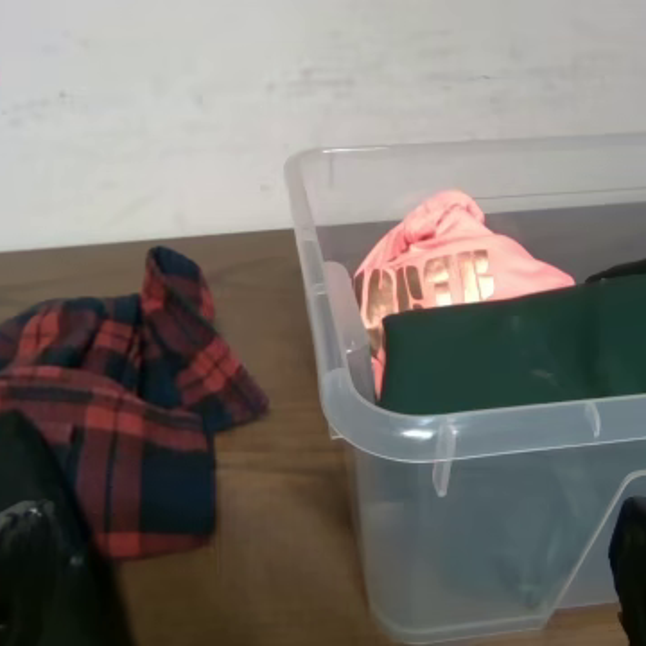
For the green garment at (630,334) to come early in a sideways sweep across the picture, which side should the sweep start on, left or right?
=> right
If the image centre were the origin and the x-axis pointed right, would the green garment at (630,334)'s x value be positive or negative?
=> positive
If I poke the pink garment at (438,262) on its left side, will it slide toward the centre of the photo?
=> no
